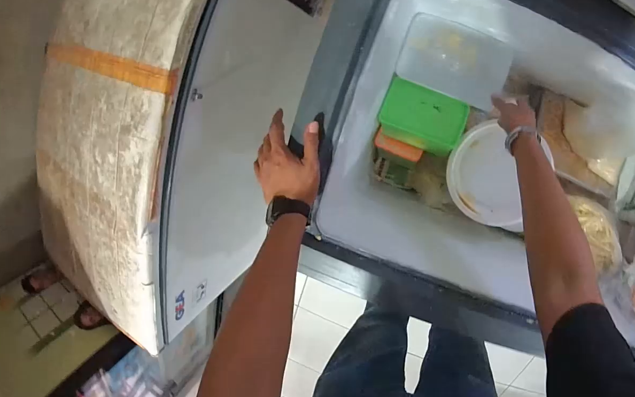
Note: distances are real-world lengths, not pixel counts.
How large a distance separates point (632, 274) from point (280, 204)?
797 mm

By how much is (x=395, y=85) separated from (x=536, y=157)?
37.1 centimetres

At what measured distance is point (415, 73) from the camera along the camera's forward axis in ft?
2.151

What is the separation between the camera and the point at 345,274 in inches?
21.58

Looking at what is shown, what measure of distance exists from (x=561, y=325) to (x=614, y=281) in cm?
55.4

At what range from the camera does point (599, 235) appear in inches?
23.96

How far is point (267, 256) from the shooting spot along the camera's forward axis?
1.373 ft

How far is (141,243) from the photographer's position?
23.09 inches

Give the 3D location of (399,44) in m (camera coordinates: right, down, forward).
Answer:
(0.163, -0.336, 0.643)

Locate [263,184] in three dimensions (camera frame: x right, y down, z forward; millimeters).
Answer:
(-84, -22, 504)

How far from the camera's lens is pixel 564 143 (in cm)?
73.6

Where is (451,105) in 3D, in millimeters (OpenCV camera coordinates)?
(291, -213, 673)

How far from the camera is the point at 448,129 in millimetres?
727

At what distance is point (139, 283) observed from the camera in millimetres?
643

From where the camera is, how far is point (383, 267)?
53.2 centimetres
